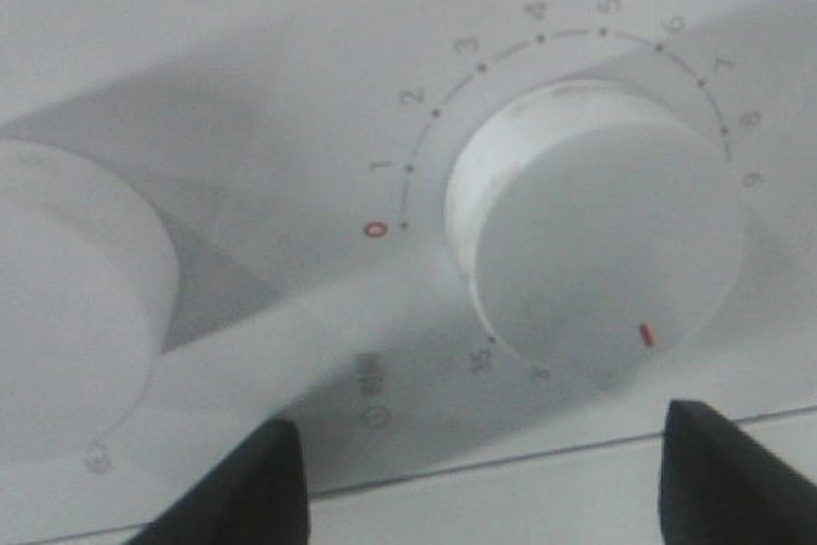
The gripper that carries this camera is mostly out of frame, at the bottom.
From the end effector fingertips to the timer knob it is 5cm.
